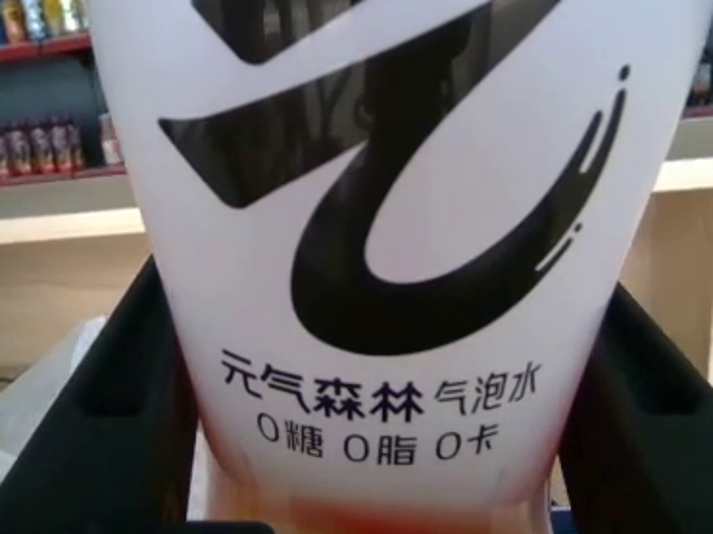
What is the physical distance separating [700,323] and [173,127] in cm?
43.5

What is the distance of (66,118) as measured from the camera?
77.86 inches

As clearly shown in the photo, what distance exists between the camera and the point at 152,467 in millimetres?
72

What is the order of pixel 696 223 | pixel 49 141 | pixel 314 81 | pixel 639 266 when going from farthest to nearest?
pixel 49 141 > pixel 639 266 > pixel 696 223 > pixel 314 81

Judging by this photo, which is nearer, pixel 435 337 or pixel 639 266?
pixel 435 337

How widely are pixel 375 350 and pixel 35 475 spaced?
4.0cm

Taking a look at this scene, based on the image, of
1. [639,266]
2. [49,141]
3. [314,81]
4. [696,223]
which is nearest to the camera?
[314,81]

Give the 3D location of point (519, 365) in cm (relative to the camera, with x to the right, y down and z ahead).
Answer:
(1.9, 1.1, 7.5)

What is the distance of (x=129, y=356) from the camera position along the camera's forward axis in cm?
8.8

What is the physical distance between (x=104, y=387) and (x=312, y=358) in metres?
0.031

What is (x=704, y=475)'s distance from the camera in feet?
0.240

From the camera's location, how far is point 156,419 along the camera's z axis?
0.256 feet

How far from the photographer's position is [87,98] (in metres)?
2.070

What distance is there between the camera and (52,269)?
0.559 metres

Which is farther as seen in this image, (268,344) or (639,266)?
(639,266)

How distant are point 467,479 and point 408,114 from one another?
0.167 ft

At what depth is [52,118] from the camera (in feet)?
6.462

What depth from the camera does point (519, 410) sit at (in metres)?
0.080

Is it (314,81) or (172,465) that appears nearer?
(314,81)

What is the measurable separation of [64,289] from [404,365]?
0.566 meters

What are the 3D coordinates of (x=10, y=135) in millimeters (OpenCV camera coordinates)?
(-1077, -409, 1907)

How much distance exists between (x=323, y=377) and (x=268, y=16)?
4.0cm

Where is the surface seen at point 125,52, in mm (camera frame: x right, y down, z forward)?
(-22, -21, 59)
